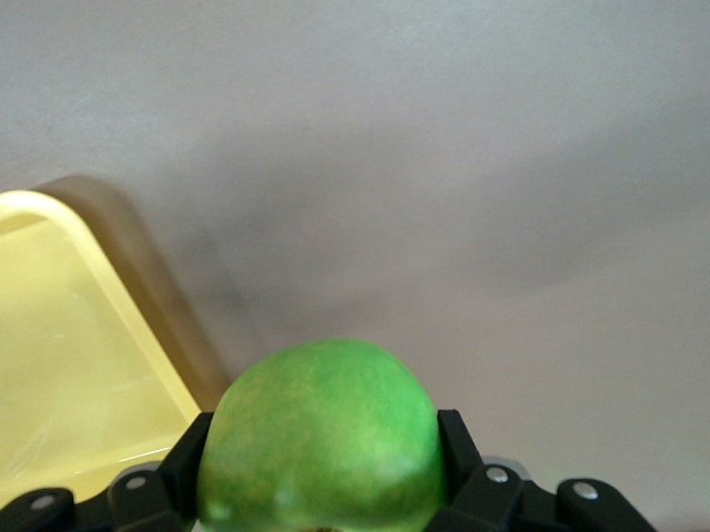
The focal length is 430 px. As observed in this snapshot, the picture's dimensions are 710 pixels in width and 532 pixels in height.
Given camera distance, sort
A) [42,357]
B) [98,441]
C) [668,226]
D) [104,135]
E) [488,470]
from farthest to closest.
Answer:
[98,441] → [42,357] → [668,226] → [104,135] → [488,470]

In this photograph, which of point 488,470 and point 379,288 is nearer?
point 488,470

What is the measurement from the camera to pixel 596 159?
28.1 centimetres

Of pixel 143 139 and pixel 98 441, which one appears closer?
pixel 143 139

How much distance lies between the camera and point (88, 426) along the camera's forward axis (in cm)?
36.3

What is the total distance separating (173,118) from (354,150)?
11.6 cm

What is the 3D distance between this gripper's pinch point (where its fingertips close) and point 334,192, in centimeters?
16.7

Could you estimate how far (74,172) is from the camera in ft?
0.924

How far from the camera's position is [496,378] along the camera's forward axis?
0.352 metres

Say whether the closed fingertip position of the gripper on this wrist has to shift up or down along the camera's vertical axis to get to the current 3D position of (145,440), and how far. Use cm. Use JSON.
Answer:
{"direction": "down", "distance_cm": 9.0}

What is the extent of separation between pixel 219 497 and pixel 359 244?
8.19 inches

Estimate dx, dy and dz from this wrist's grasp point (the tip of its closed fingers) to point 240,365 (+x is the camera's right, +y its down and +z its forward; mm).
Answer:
(-83, 19, 181)

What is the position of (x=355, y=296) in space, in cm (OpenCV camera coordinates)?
(-0.1, 2.1, 32.1)

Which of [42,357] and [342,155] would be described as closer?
[342,155]

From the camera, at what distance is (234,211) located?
0.293 meters

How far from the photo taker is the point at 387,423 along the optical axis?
12.1 centimetres

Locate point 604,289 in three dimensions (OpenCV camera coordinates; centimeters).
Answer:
(18.5, 1.7, 32.0)

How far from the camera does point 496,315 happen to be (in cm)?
32.8

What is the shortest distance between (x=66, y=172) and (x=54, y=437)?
0.778 ft

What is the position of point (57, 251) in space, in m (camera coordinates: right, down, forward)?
(-0.210, -0.012, 0.298)

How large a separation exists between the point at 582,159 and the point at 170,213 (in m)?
0.279

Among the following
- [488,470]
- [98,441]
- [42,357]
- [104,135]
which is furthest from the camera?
[98,441]

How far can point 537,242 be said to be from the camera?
304 millimetres

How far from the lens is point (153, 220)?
0.295 metres

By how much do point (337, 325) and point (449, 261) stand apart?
9.7cm

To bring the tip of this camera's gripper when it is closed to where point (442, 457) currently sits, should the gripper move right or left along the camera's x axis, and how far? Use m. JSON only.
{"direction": "right", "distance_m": 0.037}
